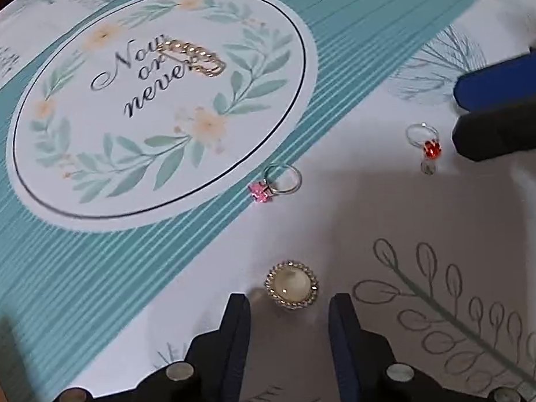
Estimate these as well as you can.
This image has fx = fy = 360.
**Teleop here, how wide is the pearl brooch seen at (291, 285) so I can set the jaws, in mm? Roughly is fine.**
20

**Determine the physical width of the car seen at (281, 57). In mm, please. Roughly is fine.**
Not found.

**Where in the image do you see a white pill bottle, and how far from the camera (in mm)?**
No white pill bottle visible.

